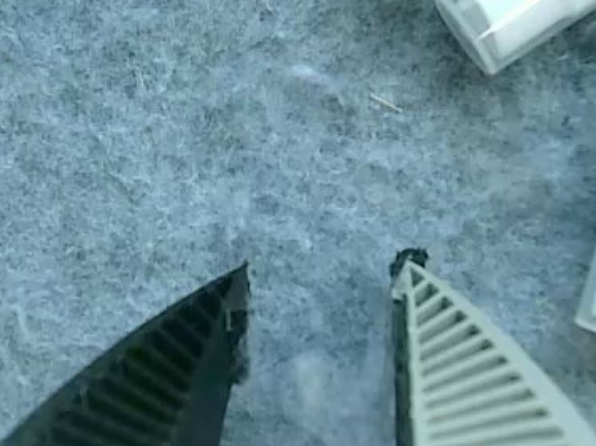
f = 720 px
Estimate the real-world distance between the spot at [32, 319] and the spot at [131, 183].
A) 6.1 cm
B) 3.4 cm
B
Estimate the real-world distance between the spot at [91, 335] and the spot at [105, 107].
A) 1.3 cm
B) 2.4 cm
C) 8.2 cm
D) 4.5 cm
D
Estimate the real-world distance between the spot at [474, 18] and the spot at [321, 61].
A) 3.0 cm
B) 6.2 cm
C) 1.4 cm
A
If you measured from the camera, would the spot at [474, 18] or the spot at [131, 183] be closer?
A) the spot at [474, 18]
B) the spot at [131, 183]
A
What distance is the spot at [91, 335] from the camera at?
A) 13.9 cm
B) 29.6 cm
A
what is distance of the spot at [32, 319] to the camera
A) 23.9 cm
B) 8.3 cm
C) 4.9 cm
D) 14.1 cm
D
